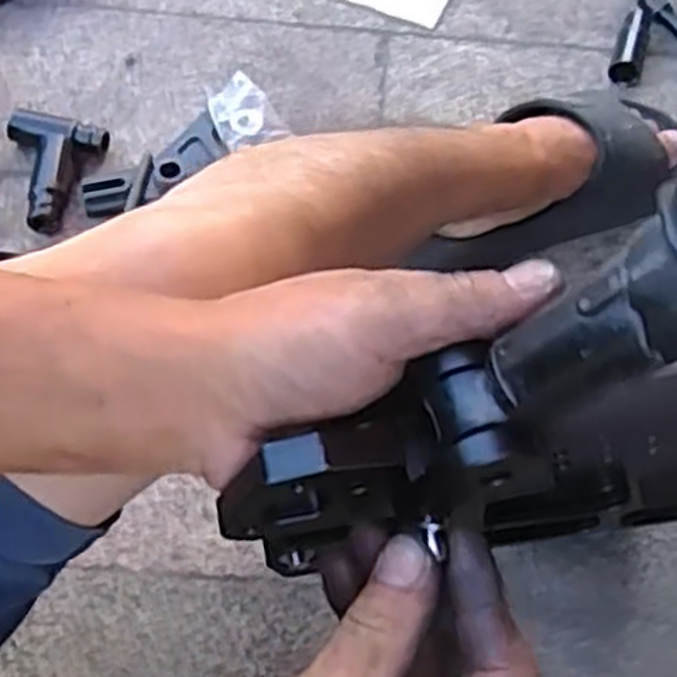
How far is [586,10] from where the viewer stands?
0.849 m

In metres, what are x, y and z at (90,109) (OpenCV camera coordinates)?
(-0.203, -0.188, 0.760)

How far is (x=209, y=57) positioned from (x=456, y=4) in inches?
9.13

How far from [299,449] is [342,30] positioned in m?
0.626

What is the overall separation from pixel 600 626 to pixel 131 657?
270mm

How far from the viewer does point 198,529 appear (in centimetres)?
59.5

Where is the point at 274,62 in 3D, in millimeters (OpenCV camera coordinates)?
(-55, -238, 797)

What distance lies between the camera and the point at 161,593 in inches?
22.53

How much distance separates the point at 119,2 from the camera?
2.701 feet

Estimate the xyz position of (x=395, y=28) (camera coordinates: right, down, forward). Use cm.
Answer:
(5.1, -27.6, 82.3)

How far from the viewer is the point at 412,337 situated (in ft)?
0.886

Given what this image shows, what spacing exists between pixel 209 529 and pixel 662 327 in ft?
1.373

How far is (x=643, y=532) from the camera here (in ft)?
1.955

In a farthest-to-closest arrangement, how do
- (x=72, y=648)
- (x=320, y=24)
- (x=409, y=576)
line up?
(x=320, y=24) > (x=72, y=648) > (x=409, y=576)

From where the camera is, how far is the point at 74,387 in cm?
29.0

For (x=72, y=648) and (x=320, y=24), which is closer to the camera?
(x=72, y=648)

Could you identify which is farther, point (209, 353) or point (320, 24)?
point (320, 24)

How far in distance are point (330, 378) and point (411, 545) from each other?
0.179 ft

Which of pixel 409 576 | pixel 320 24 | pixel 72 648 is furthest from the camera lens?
pixel 320 24

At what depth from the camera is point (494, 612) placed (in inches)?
10.71

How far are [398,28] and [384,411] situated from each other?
0.610 meters

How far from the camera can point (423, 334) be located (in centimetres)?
27.1

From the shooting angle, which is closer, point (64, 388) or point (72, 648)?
point (64, 388)
